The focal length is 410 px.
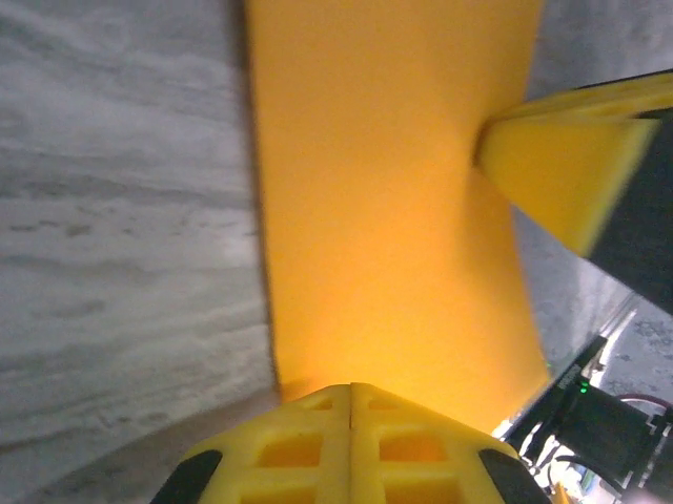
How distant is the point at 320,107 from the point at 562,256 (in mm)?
197

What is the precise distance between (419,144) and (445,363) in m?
0.095

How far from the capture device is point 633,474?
319 mm

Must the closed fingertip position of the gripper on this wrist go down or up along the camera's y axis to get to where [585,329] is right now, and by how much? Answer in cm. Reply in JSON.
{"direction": "down", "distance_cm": 3.3}

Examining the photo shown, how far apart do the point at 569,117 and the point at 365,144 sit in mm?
55

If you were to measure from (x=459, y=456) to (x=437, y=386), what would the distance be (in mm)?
108

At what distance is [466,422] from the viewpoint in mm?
209

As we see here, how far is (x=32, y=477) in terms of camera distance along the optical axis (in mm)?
64

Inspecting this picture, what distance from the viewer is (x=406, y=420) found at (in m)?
0.072

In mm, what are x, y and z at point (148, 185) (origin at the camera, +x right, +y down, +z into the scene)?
(-28, -10, 60)

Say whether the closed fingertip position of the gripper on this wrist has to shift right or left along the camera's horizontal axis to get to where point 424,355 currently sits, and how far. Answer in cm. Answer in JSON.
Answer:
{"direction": "right", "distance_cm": 2.8}

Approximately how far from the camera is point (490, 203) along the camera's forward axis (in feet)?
0.455

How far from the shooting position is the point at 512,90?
121 millimetres

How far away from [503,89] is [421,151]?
0.037m

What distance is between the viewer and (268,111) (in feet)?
0.227

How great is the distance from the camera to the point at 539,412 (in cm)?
33.9

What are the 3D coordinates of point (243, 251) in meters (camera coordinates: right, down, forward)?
(-0.018, 0.000, 0.076)

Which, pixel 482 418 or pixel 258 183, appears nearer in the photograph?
pixel 258 183

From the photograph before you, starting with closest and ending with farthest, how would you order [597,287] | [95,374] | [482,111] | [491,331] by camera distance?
[95,374]
[482,111]
[491,331]
[597,287]

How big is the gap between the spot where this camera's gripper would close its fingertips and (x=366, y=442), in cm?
2.8

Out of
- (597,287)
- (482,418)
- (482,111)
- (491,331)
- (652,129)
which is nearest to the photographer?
(652,129)

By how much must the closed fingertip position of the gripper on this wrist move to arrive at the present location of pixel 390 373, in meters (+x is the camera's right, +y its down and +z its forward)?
(0.014, 0.003, 0.039)

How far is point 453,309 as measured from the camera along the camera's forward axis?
0.148 metres

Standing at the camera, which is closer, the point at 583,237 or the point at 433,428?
the point at 433,428

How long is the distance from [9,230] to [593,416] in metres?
0.419

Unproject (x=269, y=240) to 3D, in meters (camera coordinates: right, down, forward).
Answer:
(-0.014, -0.002, 0.080)
